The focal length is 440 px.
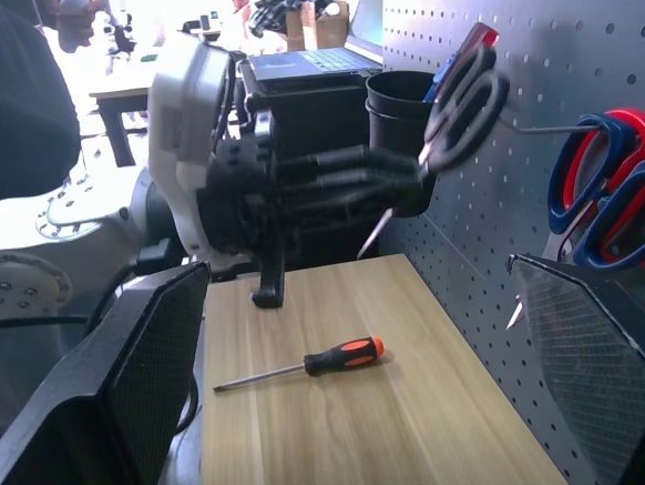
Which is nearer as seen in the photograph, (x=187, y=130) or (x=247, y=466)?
(x=187, y=130)

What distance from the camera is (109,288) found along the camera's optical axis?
25.2cm

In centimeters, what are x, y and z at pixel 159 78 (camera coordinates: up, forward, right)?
(5.8, 15.3, -5.8)

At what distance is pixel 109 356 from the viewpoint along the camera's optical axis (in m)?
0.066

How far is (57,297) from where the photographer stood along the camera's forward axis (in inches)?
9.79

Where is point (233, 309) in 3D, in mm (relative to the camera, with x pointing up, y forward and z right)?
(-86, 571, -116)

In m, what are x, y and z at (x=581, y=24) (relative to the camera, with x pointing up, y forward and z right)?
(0.136, 0.269, 0.162)

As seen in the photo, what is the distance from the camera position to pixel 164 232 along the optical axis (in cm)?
24.5

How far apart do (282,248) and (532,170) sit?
217 mm

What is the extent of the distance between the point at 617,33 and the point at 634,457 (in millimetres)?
260

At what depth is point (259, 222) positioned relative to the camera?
0.734 ft

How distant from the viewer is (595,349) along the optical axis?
2.94 inches

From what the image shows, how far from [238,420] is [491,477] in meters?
0.227

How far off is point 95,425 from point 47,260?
8.35 inches

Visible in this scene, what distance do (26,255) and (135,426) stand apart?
0.694ft

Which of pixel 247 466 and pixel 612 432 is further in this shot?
pixel 247 466

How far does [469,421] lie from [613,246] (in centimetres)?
22.6

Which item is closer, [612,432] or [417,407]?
[612,432]

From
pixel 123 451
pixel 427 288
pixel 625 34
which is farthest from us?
pixel 427 288

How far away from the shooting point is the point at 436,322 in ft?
1.714

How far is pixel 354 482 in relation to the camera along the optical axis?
359mm

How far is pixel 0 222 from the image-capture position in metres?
0.244

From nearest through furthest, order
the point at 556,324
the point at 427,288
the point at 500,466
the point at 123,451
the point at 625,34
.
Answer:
the point at 123,451, the point at 556,324, the point at 625,34, the point at 500,466, the point at 427,288
